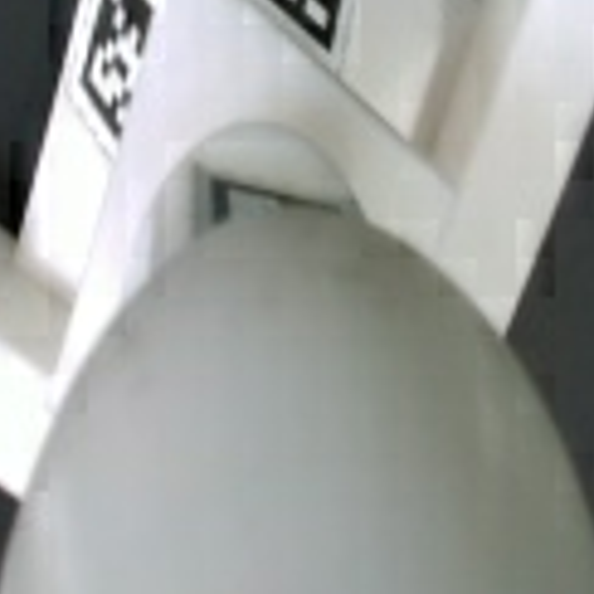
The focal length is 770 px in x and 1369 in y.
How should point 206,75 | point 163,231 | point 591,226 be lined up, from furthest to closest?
point 591,226 → point 206,75 → point 163,231

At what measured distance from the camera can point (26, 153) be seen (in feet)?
0.629

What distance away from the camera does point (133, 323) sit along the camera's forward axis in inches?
2.64

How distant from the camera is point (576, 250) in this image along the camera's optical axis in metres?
0.213

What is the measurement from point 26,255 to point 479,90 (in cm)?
11.0

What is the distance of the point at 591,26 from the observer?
0.165 m

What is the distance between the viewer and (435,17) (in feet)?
0.587

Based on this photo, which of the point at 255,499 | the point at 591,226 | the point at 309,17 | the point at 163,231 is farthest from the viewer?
the point at 591,226

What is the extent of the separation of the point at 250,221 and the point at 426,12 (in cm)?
11.8

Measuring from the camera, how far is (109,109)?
0.565ft

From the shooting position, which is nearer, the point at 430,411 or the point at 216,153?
the point at 430,411

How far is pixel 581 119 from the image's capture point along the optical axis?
169 mm

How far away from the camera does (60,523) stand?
2.40 inches

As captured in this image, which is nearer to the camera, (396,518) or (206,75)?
(396,518)

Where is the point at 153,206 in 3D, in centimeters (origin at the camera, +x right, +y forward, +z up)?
(-2.1, 11.3, 0.8)

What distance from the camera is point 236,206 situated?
109mm

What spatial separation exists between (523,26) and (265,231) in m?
0.112

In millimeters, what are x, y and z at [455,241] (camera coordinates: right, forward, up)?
(35, 174, 7)

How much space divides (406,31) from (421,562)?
0.129 metres

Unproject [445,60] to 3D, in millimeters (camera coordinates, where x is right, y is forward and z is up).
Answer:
(35, 182, 31)

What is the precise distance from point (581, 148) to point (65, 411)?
0.557ft

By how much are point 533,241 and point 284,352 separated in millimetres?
127

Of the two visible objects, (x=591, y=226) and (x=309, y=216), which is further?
(x=591, y=226)
